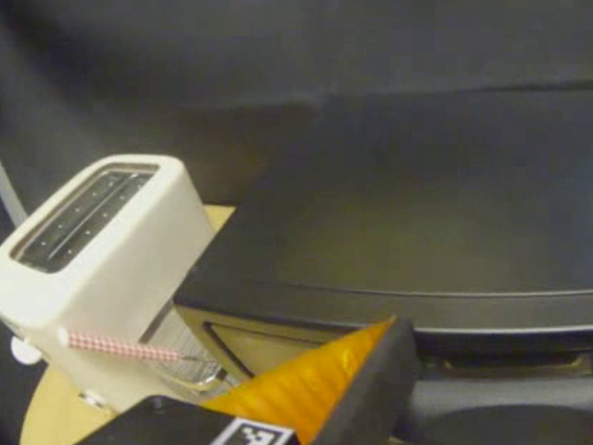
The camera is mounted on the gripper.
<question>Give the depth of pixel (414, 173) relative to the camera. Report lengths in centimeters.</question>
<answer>24.1 cm</answer>
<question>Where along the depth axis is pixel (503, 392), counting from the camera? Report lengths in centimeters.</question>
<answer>13.0 cm</answer>
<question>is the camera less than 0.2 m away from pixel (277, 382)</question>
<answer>yep</answer>
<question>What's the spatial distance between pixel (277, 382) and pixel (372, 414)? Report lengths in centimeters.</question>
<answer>2.7 cm</answer>
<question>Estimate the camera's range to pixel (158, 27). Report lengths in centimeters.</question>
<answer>49.3 cm</answer>
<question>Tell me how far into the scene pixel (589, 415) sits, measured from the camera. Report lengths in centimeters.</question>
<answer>11.8 cm</answer>
